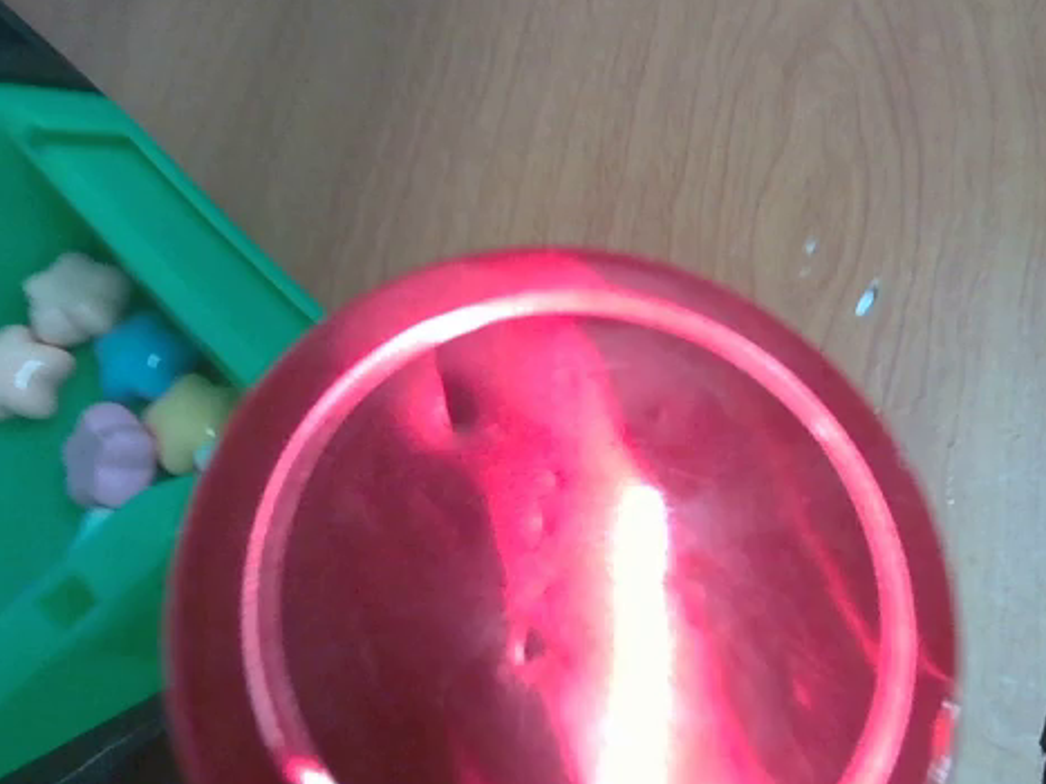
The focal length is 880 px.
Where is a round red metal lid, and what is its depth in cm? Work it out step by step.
Position in the image: (563, 619)
Endpoints: (171, 605), (950, 605)
Size in the image = 950 - 171 = 779 px
Physical size ≈ 6.1 cm
Depth = focal length · physical size / size in the image = 880 · 6.1 / 779 = 6.9 cm
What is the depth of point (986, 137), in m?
0.23
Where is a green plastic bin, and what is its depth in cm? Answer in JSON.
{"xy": [41, 614], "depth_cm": 11.9}
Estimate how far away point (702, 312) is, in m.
0.08
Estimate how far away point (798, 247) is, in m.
0.22
